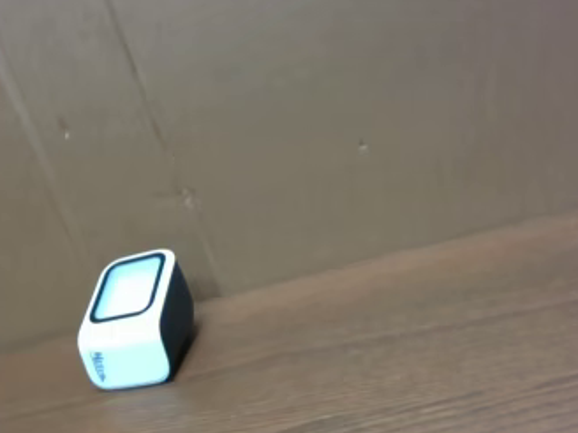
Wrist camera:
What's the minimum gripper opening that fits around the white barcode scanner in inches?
Close to 4.4 inches.

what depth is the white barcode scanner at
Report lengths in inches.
Roughly 20.3 inches.

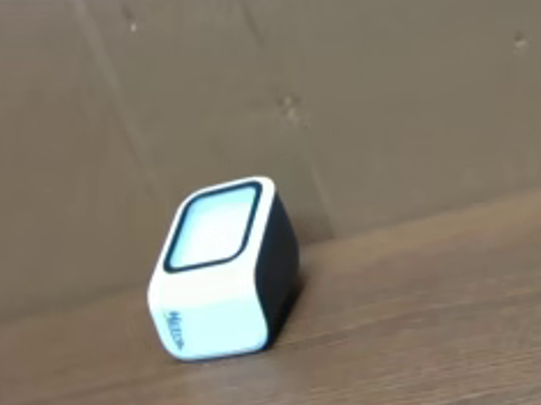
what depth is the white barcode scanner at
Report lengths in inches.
Roughly 20.3 inches.

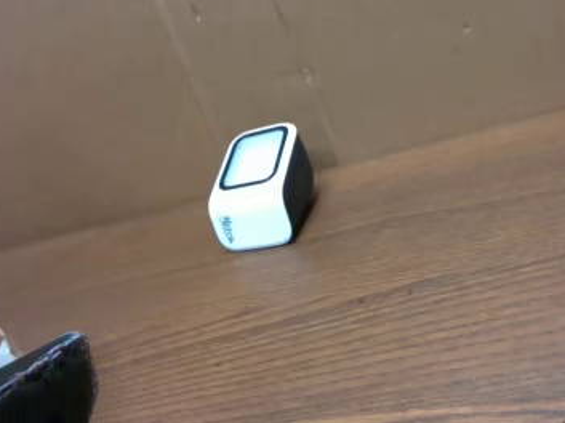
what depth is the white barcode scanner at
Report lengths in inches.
Roughly 20.3 inches.

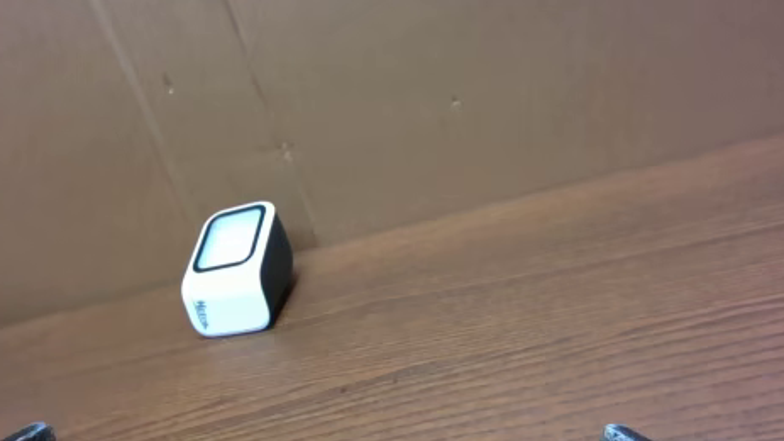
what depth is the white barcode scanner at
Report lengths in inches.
Roughly 20.3 inches.

